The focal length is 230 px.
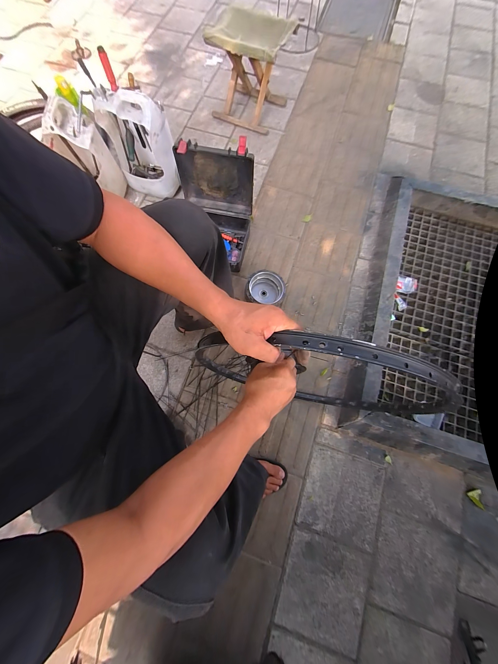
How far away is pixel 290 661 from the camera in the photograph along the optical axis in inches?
23.46

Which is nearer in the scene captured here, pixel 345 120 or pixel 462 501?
pixel 462 501

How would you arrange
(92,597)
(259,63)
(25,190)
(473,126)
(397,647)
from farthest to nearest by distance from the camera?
(473,126), (259,63), (397,647), (25,190), (92,597)

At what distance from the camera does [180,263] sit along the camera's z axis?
336 mm

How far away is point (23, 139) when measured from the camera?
23.2 cm

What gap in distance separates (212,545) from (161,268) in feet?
1.271

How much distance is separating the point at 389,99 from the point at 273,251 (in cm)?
110.6

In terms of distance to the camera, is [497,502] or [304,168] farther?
[304,168]

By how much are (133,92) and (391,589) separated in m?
1.707

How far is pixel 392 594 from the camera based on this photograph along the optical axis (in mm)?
651

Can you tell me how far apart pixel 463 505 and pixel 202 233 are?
1.074m

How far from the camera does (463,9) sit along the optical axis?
4.595 feet

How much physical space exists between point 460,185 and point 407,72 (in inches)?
30.17

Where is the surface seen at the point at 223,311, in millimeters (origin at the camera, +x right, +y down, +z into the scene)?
(-36, -29, 327)

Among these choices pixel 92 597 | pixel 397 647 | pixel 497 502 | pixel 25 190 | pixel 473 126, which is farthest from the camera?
pixel 473 126

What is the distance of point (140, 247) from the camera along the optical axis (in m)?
0.319

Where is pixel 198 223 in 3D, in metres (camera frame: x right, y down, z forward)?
(-0.086, -0.183, 0.389)

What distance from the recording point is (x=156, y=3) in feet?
4.696

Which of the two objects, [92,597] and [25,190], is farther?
[25,190]

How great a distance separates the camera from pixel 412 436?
731 millimetres

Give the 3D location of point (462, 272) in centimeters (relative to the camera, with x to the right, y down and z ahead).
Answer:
(91.1, -25.3, 98.6)

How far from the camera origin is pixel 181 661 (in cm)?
55.4

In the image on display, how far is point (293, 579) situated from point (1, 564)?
2.635 ft
